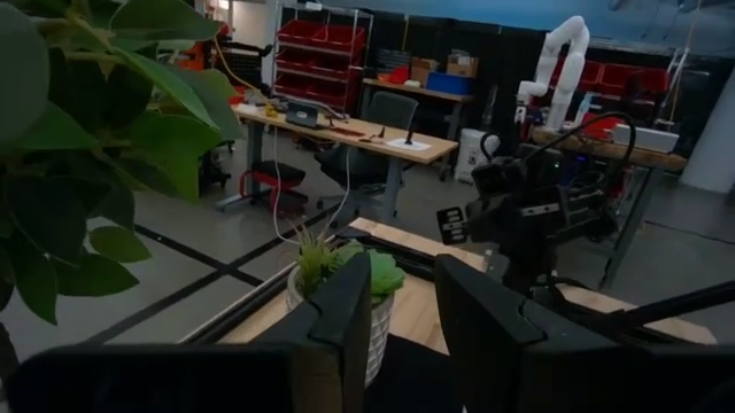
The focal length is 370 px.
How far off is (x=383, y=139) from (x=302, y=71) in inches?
121.13

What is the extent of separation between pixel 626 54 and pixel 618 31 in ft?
1.028

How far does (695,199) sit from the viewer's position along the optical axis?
4.939 metres

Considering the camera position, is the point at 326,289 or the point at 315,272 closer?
the point at 326,289

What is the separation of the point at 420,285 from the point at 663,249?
4153mm

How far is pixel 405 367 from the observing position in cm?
50.4

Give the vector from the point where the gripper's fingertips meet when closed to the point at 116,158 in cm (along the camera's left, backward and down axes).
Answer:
(10.5, -2.8, -3.8)

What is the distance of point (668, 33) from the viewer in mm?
4287

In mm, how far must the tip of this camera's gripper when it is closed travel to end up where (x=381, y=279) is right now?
337

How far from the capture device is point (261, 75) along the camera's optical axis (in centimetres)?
375.5

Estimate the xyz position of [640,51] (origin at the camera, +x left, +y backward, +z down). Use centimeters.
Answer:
(-317.9, -431.6, -187.3)

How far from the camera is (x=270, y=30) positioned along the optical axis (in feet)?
15.232

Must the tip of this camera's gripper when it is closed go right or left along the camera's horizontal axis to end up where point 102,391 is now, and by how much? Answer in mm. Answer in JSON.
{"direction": "left", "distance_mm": 36}

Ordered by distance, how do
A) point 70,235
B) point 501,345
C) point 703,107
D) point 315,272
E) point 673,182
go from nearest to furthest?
point 501,345, point 70,235, point 315,272, point 703,107, point 673,182

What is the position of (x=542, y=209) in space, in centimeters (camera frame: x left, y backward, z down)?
(-23.6, -50.5, -0.1)

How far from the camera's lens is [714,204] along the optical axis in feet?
15.884

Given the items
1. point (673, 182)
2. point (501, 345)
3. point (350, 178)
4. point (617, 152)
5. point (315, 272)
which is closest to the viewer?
point (501, 345)

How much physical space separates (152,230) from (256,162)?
112.7 centimetres

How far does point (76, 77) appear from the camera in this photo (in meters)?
0.116

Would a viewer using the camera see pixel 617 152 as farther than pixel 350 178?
No

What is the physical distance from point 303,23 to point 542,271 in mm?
5292

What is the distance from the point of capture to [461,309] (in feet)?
0.270

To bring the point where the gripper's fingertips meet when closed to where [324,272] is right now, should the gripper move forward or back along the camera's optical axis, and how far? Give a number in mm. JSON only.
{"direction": "forward", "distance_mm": 314}

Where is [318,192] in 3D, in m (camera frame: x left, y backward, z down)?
(0.528, -3.872, -0.189)

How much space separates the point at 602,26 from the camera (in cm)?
448.5

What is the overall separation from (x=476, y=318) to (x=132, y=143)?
0.137 metres

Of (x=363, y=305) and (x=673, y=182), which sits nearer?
(x=363, y=305)
